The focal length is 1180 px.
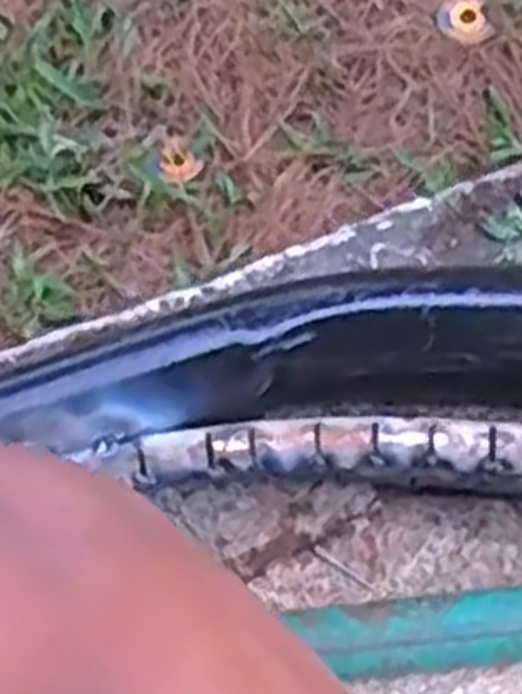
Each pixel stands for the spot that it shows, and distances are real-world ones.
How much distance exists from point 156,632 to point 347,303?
23.9cm

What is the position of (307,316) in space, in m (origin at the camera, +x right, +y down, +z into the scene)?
(0.018, -0.011, 0.462)

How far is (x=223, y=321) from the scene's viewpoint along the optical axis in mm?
469

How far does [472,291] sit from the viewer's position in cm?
46.1

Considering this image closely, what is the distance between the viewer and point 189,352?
0.467 m

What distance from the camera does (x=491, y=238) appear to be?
1.880 feet

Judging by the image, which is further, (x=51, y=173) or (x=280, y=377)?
(x=51, y=173)

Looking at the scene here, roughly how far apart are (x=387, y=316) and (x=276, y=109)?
0.695 meters

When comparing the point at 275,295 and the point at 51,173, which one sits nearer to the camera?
the point at 275,295

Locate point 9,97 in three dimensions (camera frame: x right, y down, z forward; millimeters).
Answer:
(-232, -228, 1135)

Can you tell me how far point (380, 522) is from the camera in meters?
0.536

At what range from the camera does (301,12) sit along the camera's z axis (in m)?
1.155

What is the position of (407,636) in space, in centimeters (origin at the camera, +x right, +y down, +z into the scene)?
(6.1, 12.0, 48.0)

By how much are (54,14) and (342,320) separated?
0.792 meters

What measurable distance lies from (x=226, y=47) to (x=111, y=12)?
0.376ft

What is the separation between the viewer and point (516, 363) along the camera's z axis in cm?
48.0

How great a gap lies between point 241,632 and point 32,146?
0.912 metres

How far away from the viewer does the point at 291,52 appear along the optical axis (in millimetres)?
1141

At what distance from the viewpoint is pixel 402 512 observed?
53.7 centimetres

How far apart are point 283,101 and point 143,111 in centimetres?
13.2
